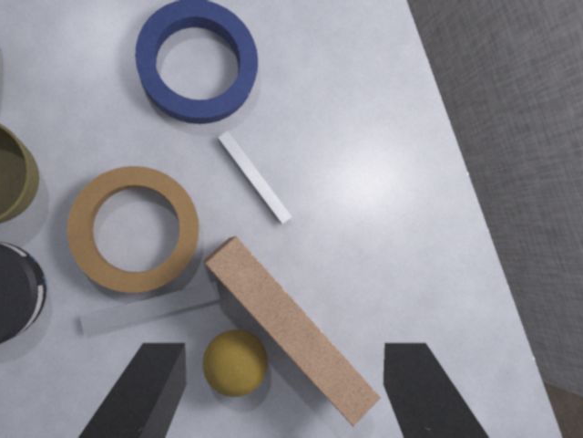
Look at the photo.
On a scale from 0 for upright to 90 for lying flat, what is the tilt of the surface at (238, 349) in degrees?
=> 54
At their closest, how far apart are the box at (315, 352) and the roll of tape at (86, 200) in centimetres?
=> 1.1
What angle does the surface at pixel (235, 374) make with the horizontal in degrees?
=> 9
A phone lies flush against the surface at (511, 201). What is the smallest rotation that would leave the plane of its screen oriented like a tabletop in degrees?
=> 90
